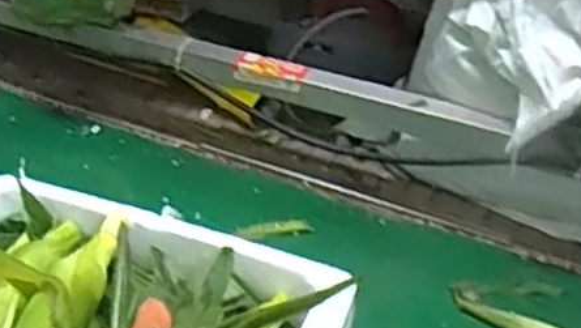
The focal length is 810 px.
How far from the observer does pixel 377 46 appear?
1.627 m

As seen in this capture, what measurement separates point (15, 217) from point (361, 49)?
35.12 inches

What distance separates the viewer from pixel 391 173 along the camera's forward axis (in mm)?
1525

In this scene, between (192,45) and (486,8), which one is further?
(192,45)

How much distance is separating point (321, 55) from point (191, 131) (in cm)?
30.4

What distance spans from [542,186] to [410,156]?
218 millimetres

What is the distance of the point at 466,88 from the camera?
1.318 m

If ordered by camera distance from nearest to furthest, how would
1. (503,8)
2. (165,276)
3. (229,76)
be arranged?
1. (165,276)
2. (503,8)
3. (229,76)

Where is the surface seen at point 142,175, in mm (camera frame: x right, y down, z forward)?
(-278, 23, 1515)

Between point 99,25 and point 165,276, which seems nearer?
point 165,276

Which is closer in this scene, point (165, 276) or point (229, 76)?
point (165, 276)

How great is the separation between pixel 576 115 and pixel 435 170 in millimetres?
325

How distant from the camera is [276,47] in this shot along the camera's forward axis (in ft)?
5.301

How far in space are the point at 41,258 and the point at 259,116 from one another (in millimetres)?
792

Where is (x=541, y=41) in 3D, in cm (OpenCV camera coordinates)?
(34.4, -17.3, 119.6)

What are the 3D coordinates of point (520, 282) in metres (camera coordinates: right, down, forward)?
(0.346, 0.181, 1.330)

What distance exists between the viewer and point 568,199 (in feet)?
4.699

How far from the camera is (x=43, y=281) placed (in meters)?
0.794

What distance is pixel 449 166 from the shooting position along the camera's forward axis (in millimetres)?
1481

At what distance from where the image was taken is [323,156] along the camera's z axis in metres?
1.582

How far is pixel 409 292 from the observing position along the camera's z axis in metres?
1.299

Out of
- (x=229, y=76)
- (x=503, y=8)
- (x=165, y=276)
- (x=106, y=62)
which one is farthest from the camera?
(x=106, y=62)

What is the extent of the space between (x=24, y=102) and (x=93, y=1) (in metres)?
0.296
